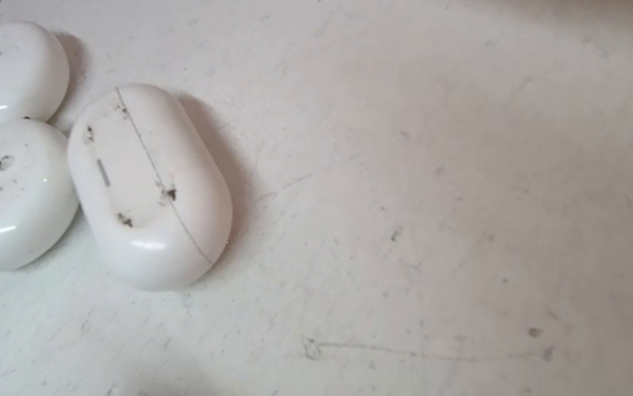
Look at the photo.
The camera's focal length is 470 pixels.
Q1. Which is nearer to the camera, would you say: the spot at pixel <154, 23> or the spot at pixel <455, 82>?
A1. The spot at pixel <455, 82>

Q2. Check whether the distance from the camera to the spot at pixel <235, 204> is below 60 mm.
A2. No

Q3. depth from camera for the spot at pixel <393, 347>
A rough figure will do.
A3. ~117 mm

